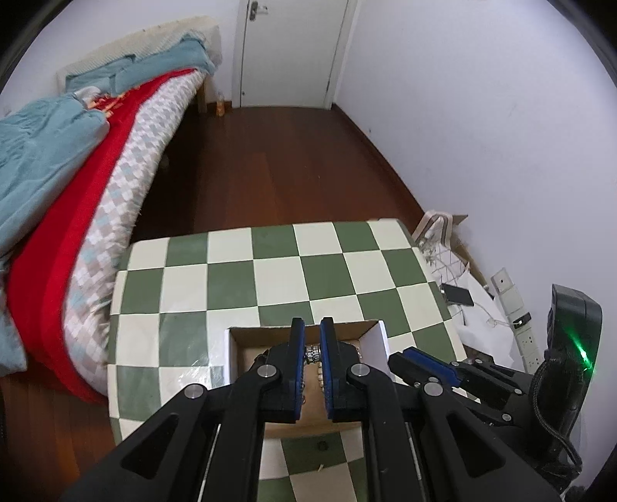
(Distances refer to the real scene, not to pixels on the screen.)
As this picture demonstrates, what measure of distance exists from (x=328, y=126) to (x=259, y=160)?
0.80m

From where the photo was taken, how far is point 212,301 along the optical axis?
0.32 meters

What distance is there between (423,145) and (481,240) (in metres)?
0.57

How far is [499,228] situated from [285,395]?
971mm

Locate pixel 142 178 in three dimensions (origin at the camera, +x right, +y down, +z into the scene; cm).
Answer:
(-43.1, -21.2, 46.5)

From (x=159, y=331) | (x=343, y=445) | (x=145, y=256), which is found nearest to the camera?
(x=343, y=445)

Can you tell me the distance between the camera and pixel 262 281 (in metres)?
0.35

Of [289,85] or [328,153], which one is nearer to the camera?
[328,153]

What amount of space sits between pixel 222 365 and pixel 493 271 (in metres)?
0.96

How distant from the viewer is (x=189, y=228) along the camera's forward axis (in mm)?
915

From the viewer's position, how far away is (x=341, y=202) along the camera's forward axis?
1158 millimetres

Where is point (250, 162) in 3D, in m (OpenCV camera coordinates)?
(-0.342, -0.561, 1.233)

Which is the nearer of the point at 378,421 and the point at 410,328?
the point at 378,421

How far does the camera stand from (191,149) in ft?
4.11

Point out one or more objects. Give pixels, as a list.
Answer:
- white door (289,50)
- box (310,330)
- bed (96,185)

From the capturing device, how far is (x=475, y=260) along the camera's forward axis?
0.82 meters

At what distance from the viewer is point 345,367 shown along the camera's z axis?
81mm

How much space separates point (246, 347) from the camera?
28.1cm
